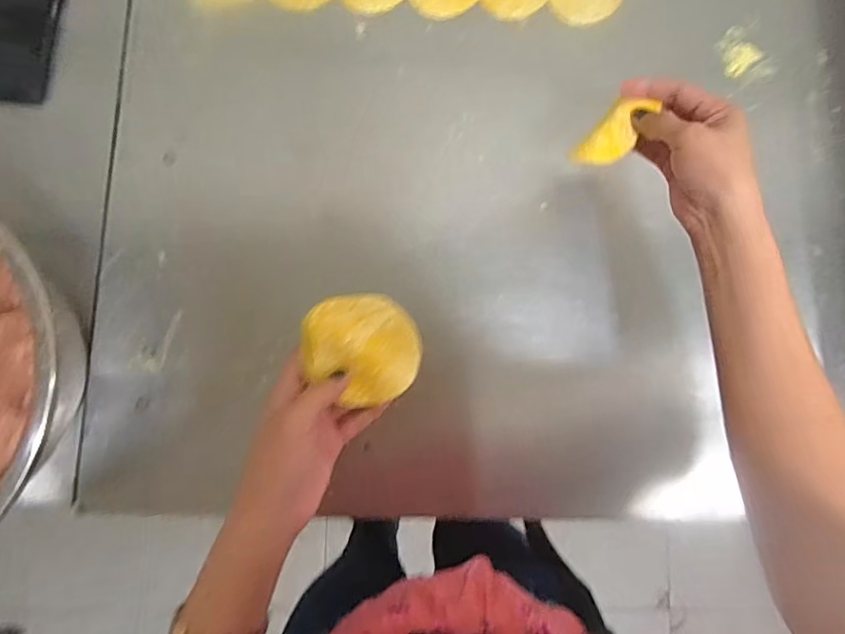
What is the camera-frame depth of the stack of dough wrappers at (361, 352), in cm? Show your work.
Edge pixels: (299, 352), (422, 352)
Physical span across the view ~ 9.2 cm
Apparent span = 422 - 299 = 123 px
Focal length ~ 530 px
Distance from the camera = focal length * physical span / apparent span = 530 * 9.2 / 123 = 39.6 cm
